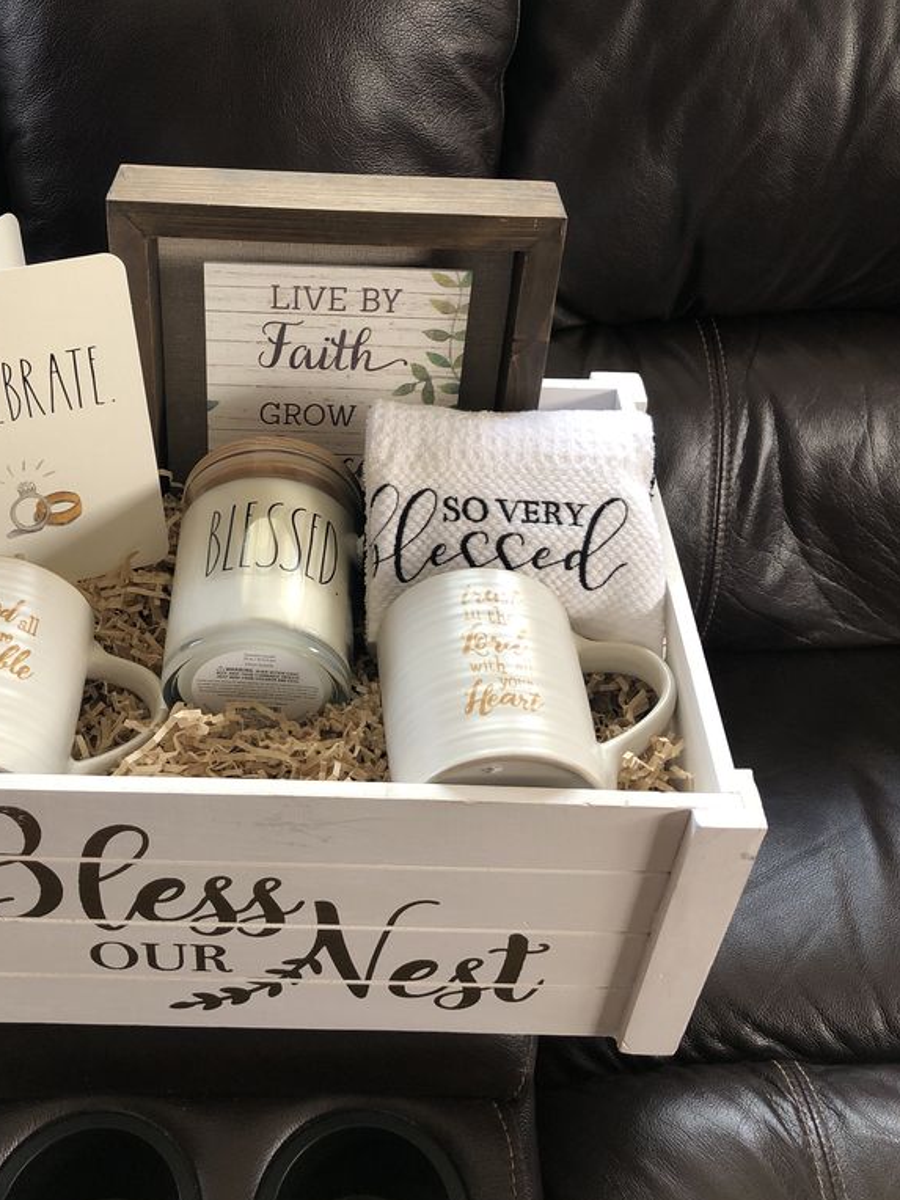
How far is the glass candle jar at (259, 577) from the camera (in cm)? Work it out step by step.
Edge pixels: (283, 437), (285, 715)
Actual size ≈ 16.4 cm
Size in the image = √((285 − 283)² + (715 − 437)²) = 278 px
Focal length ≈ 1240 px
Distance = focal length × actual size / size in the image = 1240 × 16.4 / 278 = 73.2 cm
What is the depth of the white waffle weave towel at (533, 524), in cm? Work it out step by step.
Edge pixels: (364, 528), (660, 528)
Actual size ≈ 18.2 cm
Size in the image = 660 − 364 = 296 px
Distance = focal length × actual size / size in the image = 1240 × 18.2 / 296 = 76.2 cm
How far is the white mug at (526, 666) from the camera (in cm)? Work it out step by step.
Edge pixels: (380, 679), (674, 679)
Actual size ≈ 15.6 cm
Size in the image = 674 − 380 = 294 px
Distance = focal length × actual size / size in the image = 1240 × 15.6 / 294 = 65.8 cm
